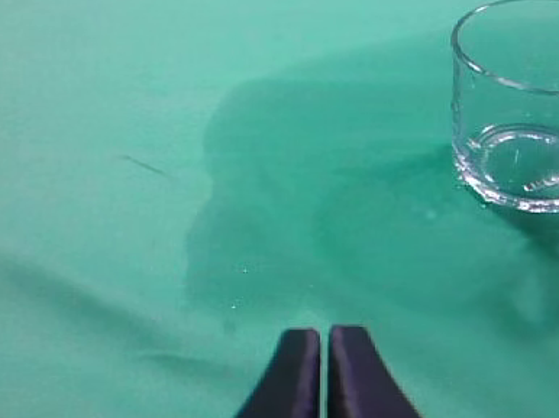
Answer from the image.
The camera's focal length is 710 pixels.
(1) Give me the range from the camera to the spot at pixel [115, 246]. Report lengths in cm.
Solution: 33.1 cm
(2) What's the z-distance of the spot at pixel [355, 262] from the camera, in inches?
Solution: 12.4 in
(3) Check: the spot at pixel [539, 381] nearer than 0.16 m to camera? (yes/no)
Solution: no
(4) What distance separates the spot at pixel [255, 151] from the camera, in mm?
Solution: 380 mm
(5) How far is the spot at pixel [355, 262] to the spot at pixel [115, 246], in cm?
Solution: 11.0 cm
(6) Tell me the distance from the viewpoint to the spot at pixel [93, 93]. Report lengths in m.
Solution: 0.432 m
